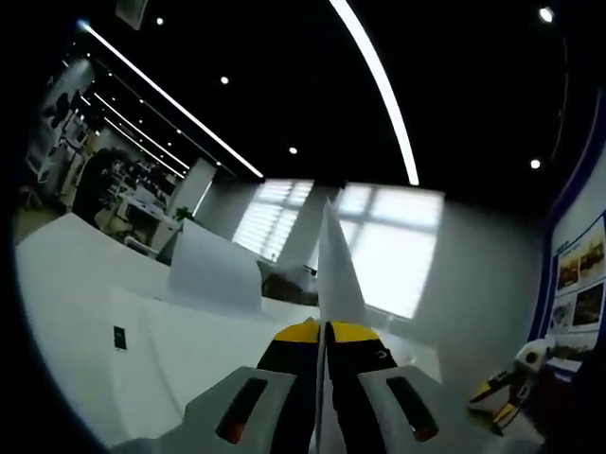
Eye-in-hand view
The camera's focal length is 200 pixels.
Tell me how far into the scene the point at <373, 268> sits, measured from the camera. (Unit: metres) 2.61
the depth at the point at <463, 324>? (Unit: metres) 1.69
What's the length of the vector from the point at <164, 149> to the point at <302, 236>? (Unit: metres) 4.93
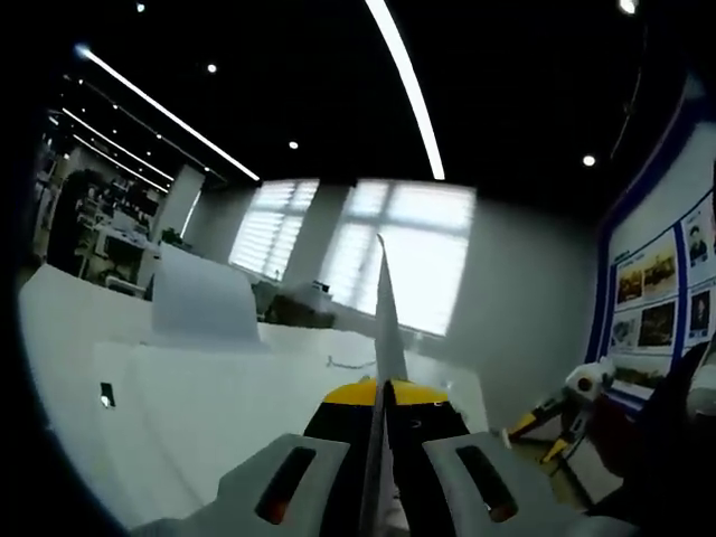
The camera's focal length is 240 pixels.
Tell me how far into the scene the white printer at <204, 300> sits, measured from the camera. (Unit: metres) 0.31
the depth at the point at <299, 300>? (Unit: metres) 2.54
What's the length of the vector from the white printer at <204, 300> to the point at <299, 178>? (Unit: metres) 4.03
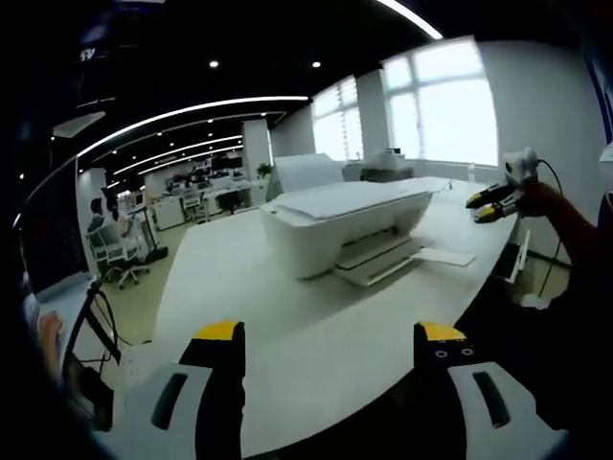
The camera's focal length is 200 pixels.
Tell me how far into the scene the printer at <346, 225> sits, measured from the camera. (Unit: metres) 0.36
the depth at the paper at <443, 256>? (Unit: metres) 0.37
What's the length of the vector from the printer at <346, 225> to the paper at <443, 256>? (Unit: metres) 0.22
